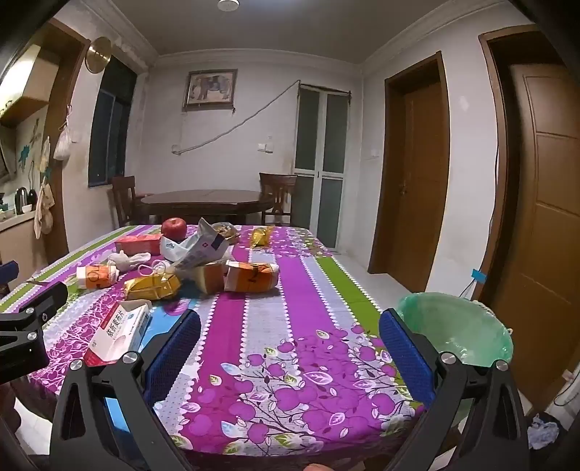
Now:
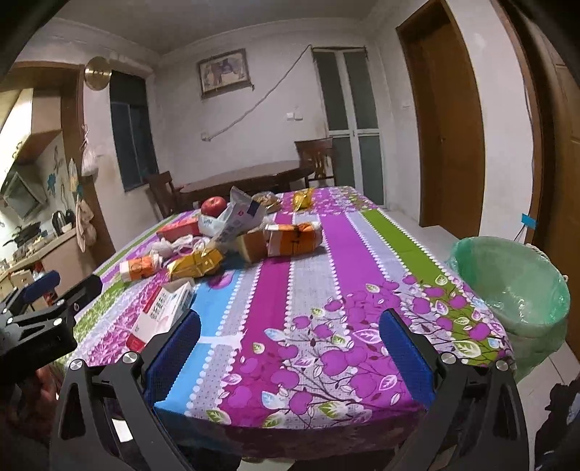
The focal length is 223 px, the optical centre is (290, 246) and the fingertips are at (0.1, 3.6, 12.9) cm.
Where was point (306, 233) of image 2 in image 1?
[264, 274]
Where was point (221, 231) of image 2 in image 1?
[182, 259]
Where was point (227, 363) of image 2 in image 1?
[185, 391]
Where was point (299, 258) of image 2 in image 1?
[254, 297]
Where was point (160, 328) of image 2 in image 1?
[116, 347]
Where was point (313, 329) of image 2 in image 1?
[267, 367]
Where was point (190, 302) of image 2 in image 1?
[146, 324]
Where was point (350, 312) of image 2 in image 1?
[301, 355]
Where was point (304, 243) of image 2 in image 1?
[260, 283]
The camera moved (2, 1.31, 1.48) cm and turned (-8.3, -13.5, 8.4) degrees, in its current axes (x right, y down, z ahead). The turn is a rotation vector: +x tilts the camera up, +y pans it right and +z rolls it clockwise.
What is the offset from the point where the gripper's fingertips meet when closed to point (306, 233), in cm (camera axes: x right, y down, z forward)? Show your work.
In image 1: (264, 274)
Lens distortion: too large to triangulate
Depth: about 34.7 cm
Right of the camera = (x - centre x) * depth / focal length = (306 - 290) * 34.7 / 223 = 2.5 cm
Down from the camera = (y - centre y) * depth / focal length = (233 - 246) * 34.7 / 223 = -2.0 cm
From the fingertips = (right, down, depth) - fingertips = (2.5, -2.0, 34.7) - (0.1, 3.6, 12.9) = (2.4, -5.6, 21.8) cm
Would closing now pinch that exact spot? no
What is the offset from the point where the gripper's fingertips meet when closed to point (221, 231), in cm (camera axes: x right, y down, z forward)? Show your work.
In image 1: (182, 259)
Lens distortion: too large to triangulate
Depth: about 35.0 cm
Right of the camera: about -11.2 cm
Down from the camera: about -2.4 cm
From the fingertips = (right, down, depth) - fingertips = (-11.2, -2.4, 35.0) - (0.1, 3.6, 12.9) = (-11.3, -6.0, 22.1) cm
Would closing now pinch that exact spot? no
